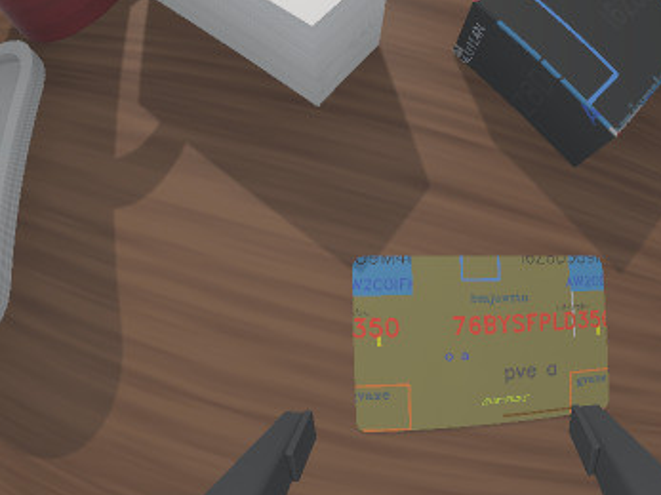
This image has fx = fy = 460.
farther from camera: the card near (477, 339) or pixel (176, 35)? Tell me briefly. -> The more distant is pixel (176, 35).
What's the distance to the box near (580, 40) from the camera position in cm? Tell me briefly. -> The box near (580, 40) sits about 12.3 centimetres away.
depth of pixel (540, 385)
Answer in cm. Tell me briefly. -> 13.3 centimetres, roughly.
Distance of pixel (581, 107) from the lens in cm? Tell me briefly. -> Somewhere near 12.2 centimetres.
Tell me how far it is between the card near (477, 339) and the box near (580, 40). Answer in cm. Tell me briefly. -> Close to 10.3 centimetres.
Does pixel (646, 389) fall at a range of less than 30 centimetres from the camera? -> yes
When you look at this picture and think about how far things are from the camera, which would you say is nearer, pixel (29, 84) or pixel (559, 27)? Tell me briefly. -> It's pixel (559, 27).
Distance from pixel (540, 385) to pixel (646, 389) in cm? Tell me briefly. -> Best guess: 4.5 centimetres.
